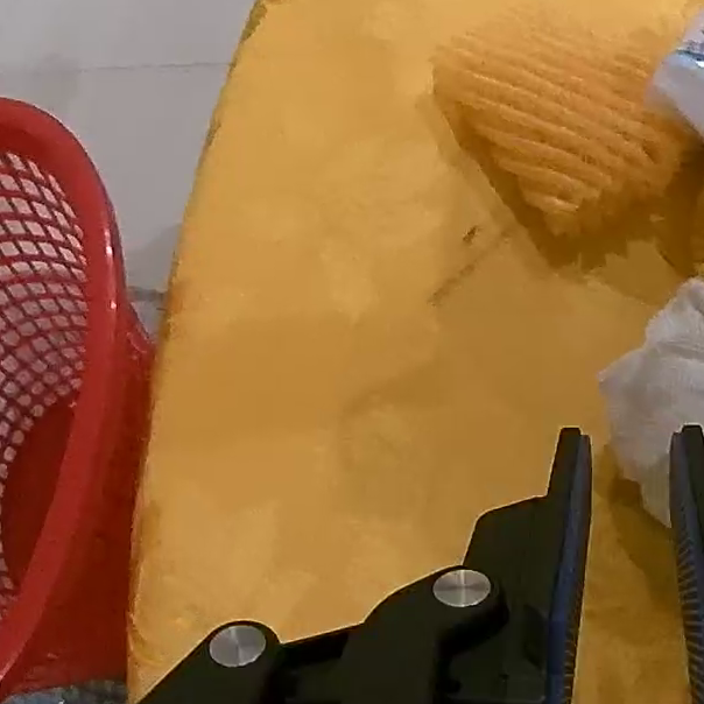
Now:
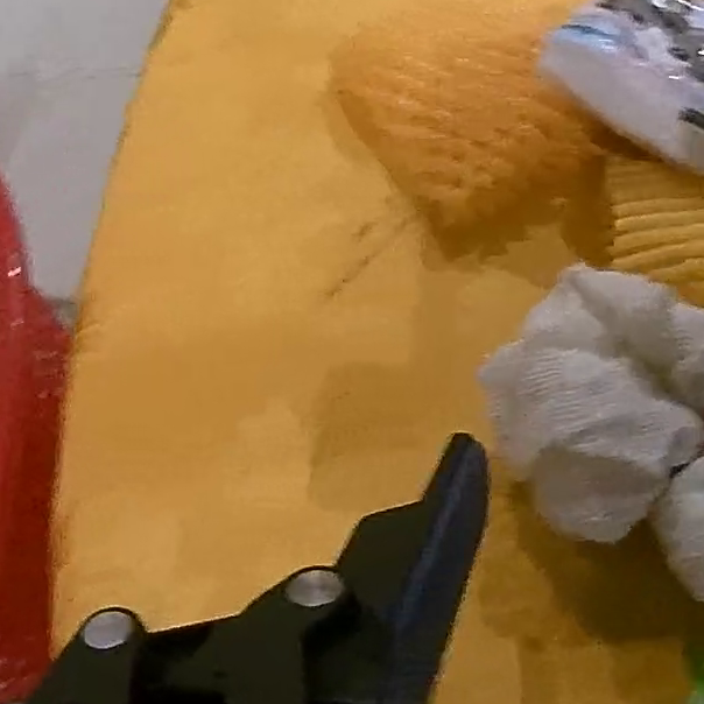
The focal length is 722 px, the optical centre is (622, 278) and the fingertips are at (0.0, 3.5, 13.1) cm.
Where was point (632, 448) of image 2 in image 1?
out of view
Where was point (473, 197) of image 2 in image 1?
[580, 210]
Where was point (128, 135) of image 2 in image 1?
[220, 126]
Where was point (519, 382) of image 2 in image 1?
[644, 387]
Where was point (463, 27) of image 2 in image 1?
[564, 44]
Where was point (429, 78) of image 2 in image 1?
[539, 92]
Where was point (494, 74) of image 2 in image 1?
[601, 92]
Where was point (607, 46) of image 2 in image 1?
out of view
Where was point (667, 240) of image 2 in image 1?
out of view
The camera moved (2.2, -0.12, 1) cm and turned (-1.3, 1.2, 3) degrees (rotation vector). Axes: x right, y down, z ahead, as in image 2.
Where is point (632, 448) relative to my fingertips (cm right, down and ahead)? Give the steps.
Same point in image 1: out of view, so can't triangulate
Estimated depth ≈ 13.4 cm
Right of the camera = (x − centre x) × depth ÷ focal length = (632 − 622) × 13.4 ÷ 722 = 0.2 cm
Down from the camera = (y − centre y) × depth ÷ focal length = (448 − 278) × 13.4 ÷ 722 = 3.2 cm
From the fingertips = (right, down, depth) − fingertips = (0.2, 3.2, 13.4) − (0.0, 3.5, 13.1) = (0.2, -0.3, 0.3) cm
Between the fingers? yes
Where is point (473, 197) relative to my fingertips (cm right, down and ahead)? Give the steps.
Same point in image 1: (580, 210)
Lens distortion: small
Without the rotation = (580, 210) rotated by (1.3, -1.2, -3) degrees = (561, 196)
Disparity in x = 561 − 473 = 88 px
Pixels from centre = 561 − 622 = -61 px
Depth = (focal length × move right − pixels from centre × move ahead) ÷ disparity = (722 × 2.2 − (-61) × 1) ÷ 88 = (1588.4 − (-61)) ÷ 88 = 1649.4 ÷ 88 = 18.7 cm
Right of the camera = (x − centre x) × depth ÷ focal length = (473 − 622) × 18.7 ÷ 722 = -3.9 cm
Down from the camera = (y − centre y) × depth ÷ focal length = (197 − 278) × 18.7 ÷ 722 = -2.1 cm
From the fingertips = (right, down, depth) − fingertips = (-3.9, -2.1, 18.7) − (0.0, 3.5, 13.1) = (-3.9, -5.6, 5.6) cm
Between the fingers? no
